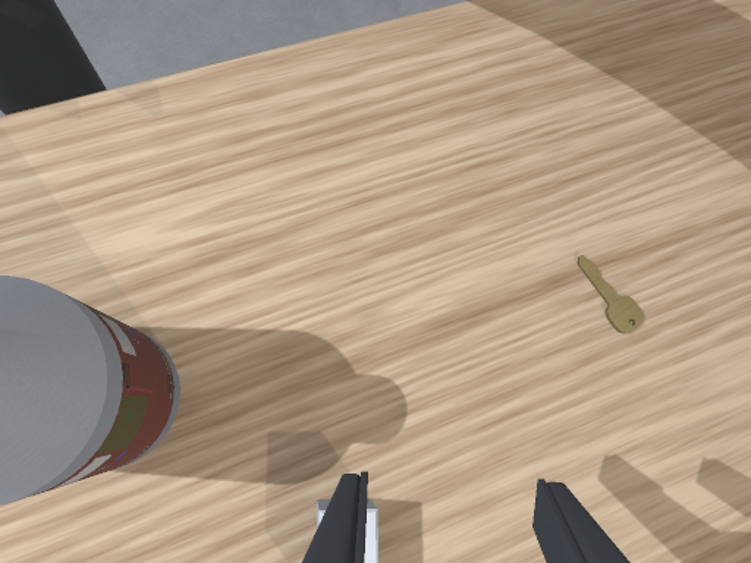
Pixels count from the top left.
What left-right and up-down translation of the end effector aligns it with the bottle, leaving depth alone?
a: right 10.5 cm / up 1.0 cm b: left 10.5 cm / up 1.0 cm
b
What left-right and up-down translation of the end effector aligns it with pixel x=593, y=267, leaving depth alone?
a: right 10.5 cm / up 1.2 cm b: left 10.5 cm / up 1.2 cm
a
What's the along-axis gap between the gripper tips and the bottle?
a: 3.6 cm b: 2.4 cm
a
How far should you strafe to line up with the key?
a: right 11.6 cm b: left 11.6 cm
a
Measured only along the gripper's pointing direction, how far away from the fingertips is the key?
a: 9.7 cm b: 19.9 cm
b
Does the TCP fall short of pixel x=682, y=340 after 11 cm along its heading?
a: No b: Yes
b
Please say whether pixel x=682, y=340 lies to the right of the robot's hand.
a: Yes b: No
a
Is the fingertip distance to pixel x=439, y=390 shorter than 8 cm?
a: No b: Yes
a
